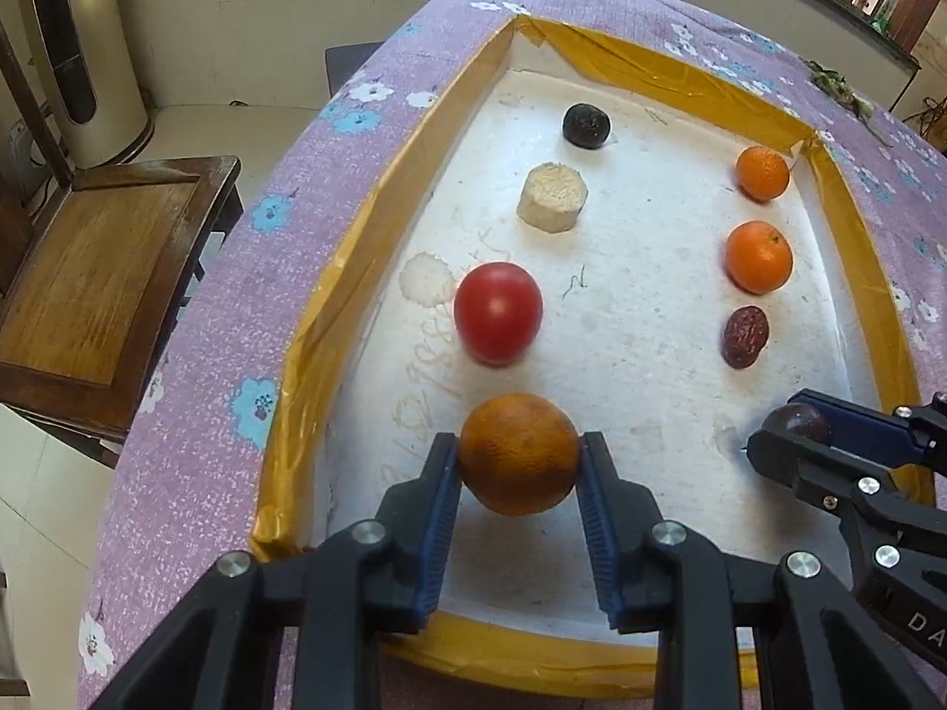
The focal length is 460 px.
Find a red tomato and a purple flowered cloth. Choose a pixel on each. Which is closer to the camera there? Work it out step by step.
Red tomato: pixel (500, 303), depth ≈ 14.1 cm
Purple flowered cloth: pixel (186, 484), depth ≈ 11.0 cm
Comparison: 11.0 < 14.1
Closer: purple flowered cloth
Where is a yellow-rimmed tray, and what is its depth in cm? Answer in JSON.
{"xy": [640, 300], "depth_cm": 18.6}
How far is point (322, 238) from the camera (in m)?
0.167
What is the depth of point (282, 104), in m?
1.352
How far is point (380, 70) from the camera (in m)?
0.244
